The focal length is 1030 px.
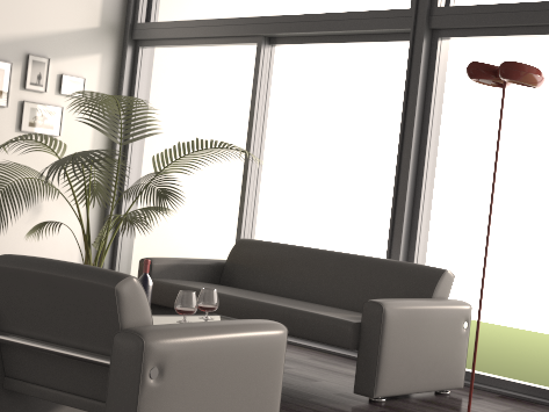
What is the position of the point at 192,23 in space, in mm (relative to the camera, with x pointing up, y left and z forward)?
(1462, 654, 8356)

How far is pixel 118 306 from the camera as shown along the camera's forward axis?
3495 mm

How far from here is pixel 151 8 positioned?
896 centimetres

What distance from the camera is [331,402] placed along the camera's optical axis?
209 inches

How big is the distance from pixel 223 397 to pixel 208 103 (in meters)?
6.18

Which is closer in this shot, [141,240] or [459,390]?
[459,390]

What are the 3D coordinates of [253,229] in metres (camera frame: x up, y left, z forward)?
(-0.18, 0.16, 7.93)

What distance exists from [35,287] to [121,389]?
1.80 ft

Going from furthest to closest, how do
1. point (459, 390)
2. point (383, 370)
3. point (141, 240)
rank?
point (141, 240)
point (459, 390)
point (383, 370)

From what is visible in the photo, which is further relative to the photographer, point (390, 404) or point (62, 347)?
point (390, 404)

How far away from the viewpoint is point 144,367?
3.40m

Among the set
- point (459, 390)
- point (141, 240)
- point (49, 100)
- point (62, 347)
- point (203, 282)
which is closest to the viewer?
point (62, 347)

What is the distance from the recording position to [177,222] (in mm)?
9536

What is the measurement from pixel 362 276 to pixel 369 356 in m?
0.97

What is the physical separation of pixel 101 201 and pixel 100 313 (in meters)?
5.20

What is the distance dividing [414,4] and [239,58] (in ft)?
11.3

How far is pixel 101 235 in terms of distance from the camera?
7637mm

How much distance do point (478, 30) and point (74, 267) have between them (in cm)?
364

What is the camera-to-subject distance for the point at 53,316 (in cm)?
370

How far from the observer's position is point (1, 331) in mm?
3898

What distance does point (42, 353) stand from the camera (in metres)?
3.79

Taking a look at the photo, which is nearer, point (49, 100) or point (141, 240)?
point (49, 100)

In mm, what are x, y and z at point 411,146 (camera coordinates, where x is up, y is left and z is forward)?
(384, -888, 6618)
